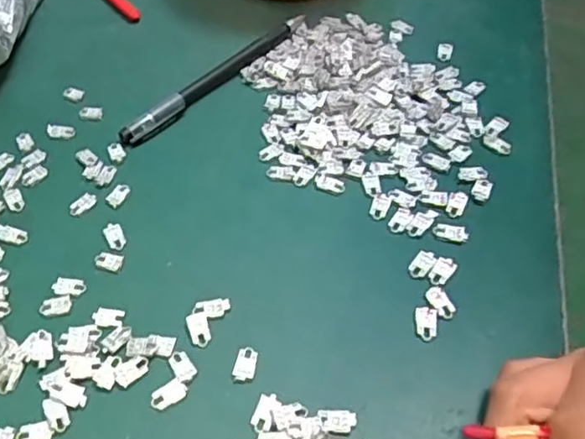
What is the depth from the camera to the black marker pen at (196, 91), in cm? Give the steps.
Opposite edges: (119, 143), (294, 26)
True span across the line of sight ≈ 13.0 cm
Span in the image = √((294 - 119)² + (143 - 26)²) = 211 px
Focal length ≈ 610 px
Distance = focal length × true span / span in the image = 610 × 13.0 / 211 = 37.6 cm
